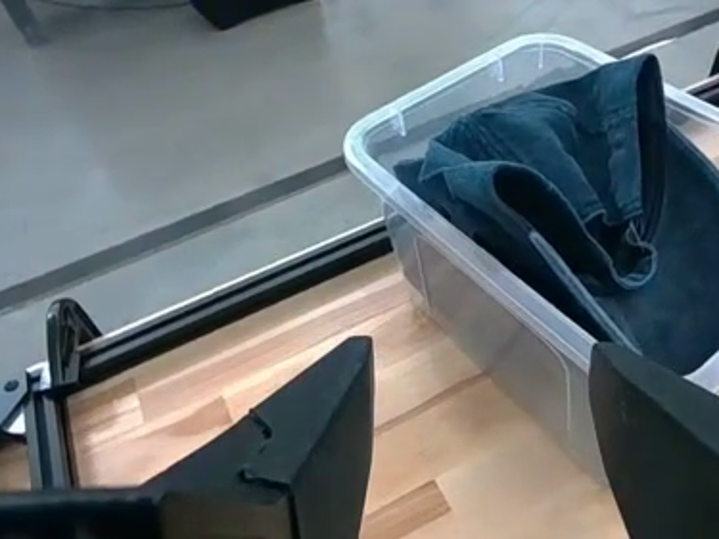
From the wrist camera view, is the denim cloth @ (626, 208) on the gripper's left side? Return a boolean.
False

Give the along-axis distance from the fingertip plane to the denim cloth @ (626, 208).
26.2 cm from the fingertips.

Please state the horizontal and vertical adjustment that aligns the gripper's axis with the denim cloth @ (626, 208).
Move 10.4 cm right and 4.3 cm down.

